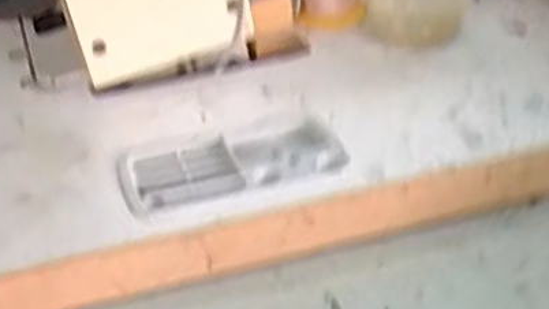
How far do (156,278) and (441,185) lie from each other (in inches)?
7.38

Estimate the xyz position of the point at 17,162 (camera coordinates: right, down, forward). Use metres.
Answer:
(-0.175, 0.005, 0.613)

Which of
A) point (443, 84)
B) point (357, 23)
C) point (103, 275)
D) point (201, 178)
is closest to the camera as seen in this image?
point (103, 275)

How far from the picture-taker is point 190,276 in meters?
0.550

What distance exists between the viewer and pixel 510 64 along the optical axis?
688 millimetres

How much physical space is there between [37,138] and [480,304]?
32.3 cm

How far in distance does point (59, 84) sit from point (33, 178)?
0.145 m

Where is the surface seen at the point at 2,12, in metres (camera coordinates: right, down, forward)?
(-0.254, -0.132, 0.843)

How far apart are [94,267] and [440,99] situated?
274mm

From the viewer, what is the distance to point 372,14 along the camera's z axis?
0.764 metres

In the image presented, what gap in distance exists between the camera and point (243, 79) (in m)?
0.704

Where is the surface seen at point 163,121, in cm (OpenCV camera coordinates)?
(-8.0, -2.4, 65.6)

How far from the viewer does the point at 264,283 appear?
55.1 cm

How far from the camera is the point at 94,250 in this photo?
0.523 meters

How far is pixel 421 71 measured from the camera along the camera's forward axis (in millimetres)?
688

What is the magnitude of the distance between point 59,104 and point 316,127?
0.666ft

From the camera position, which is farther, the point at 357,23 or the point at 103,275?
the point at 357,23

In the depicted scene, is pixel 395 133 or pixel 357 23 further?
pixel 357 23

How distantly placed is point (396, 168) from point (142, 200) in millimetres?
161

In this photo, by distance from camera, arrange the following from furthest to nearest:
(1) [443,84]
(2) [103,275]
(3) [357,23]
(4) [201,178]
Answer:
(3) [357,23] > (1) [443,84] > (4) [201,178] > (2) [103,275]

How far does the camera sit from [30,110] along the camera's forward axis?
27.15 inches

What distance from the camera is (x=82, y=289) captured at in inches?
20.86
